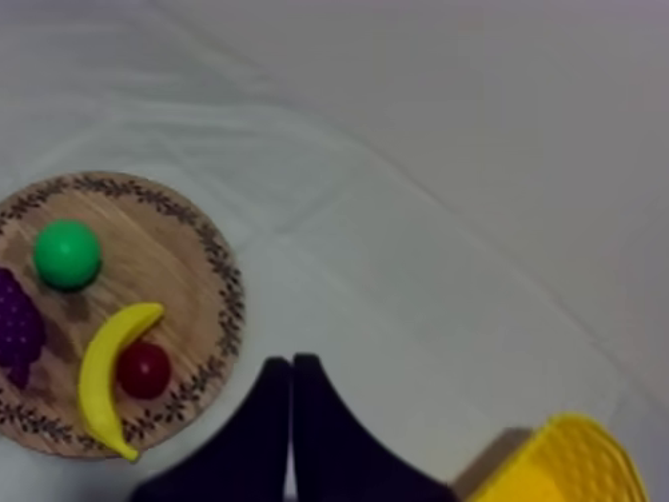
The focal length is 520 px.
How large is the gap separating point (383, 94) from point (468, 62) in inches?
4.72

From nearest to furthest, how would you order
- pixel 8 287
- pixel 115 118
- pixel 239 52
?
pixel 8 287 < pixel 115 118 < pixel 239 52

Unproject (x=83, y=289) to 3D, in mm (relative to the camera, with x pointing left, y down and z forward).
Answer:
(239, 36, 455)

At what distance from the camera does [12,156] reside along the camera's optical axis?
0.502 metres

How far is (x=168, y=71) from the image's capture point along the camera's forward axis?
638 millimetres

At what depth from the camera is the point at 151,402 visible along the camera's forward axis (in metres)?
0.414

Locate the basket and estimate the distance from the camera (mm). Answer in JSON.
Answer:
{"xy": [564, 466], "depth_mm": 469}

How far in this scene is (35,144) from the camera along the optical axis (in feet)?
1.701

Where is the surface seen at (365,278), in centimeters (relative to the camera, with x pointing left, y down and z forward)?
(-3.3, 2.9, 55.6)

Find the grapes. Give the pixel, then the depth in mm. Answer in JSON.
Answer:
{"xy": [7, 321], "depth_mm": 372}

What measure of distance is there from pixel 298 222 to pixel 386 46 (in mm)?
243

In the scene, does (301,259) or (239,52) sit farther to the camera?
(239,52)

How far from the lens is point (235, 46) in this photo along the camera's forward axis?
0.692m

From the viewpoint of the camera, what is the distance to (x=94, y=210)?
49.9 cm

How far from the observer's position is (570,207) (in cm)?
55.9

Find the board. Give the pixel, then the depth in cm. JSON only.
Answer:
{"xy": [170, 254], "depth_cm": 50.1}

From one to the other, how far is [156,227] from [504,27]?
429mm

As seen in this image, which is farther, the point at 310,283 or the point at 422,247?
the point at 422,247

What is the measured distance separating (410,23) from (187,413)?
48.4 cm

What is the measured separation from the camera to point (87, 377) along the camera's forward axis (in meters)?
0.379
